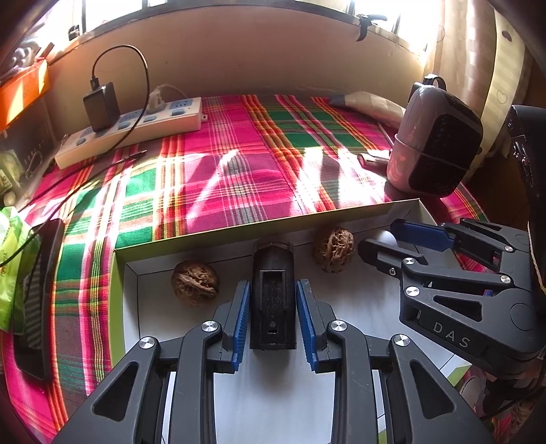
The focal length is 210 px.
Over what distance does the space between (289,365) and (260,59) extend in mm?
463

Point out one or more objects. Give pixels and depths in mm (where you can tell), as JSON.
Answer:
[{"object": "shallow white box", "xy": [341, 211], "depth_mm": 136}, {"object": "black block", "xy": [273, 297], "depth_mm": 109}, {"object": "dark phone", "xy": [34, 293]}, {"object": "white power strip", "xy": [133, 129], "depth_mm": 208}]

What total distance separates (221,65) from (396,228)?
40.0 centimetres

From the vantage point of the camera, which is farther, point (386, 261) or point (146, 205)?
point (146, 205)

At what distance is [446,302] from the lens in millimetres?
70

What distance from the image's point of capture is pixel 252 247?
13.7 centimetres

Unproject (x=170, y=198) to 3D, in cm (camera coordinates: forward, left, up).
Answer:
(17.0, 9.0, 2.9)

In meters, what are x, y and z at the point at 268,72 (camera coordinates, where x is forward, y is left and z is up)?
(0.334, 0.009, 0.321)

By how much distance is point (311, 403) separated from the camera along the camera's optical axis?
3.68 inches

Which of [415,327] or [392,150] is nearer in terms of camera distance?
[415,327]

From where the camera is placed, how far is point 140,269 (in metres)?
0.120

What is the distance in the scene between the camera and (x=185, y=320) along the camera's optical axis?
115mm

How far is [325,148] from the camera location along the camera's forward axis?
0.802ft

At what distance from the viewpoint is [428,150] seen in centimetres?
15.4

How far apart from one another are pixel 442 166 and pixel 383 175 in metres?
0.077

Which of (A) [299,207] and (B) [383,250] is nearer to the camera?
(B) [383,250]

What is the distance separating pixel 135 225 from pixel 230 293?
0.102m

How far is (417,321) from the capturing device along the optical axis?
0.073m
